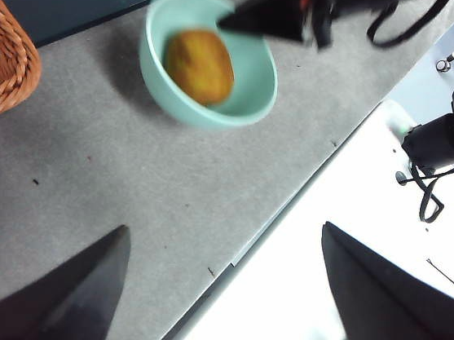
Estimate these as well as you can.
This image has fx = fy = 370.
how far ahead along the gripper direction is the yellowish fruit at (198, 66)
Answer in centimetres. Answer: 22.1
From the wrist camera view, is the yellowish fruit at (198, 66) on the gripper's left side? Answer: Yes.
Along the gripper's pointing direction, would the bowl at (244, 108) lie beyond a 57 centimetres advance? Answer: No.
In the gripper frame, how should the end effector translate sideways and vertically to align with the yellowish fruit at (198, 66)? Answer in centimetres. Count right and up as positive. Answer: (-2.6, 2.2)
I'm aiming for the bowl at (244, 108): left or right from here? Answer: right
